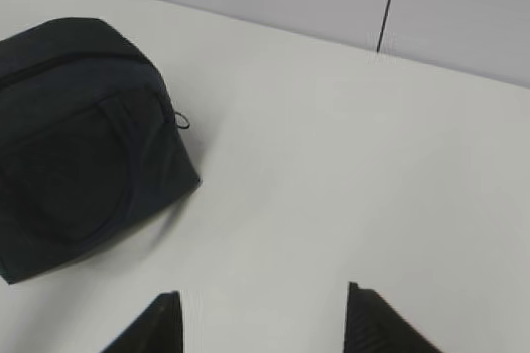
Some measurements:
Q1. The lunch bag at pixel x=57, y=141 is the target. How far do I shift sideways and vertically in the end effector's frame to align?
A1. left by 165 mm and down by 35 mm

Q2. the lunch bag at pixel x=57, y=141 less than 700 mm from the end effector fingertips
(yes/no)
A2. yes

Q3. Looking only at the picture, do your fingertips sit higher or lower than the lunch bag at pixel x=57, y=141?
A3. lower

